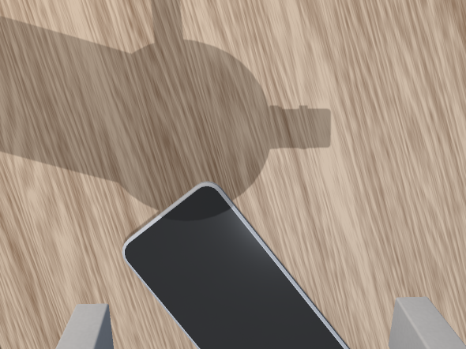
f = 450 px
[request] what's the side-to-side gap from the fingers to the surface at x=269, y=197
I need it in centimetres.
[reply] right: 2.8 centimetres
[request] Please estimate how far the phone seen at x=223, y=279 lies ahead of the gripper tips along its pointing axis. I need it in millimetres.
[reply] 145 millimetres
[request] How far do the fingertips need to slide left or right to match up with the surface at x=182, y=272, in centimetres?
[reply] left: 2.6 centimetres
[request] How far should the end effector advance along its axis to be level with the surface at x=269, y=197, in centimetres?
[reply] 16.3 centimetres
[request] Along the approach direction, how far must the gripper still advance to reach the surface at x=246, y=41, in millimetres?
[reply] 187 millimetres
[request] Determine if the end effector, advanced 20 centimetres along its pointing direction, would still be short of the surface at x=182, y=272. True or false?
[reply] false
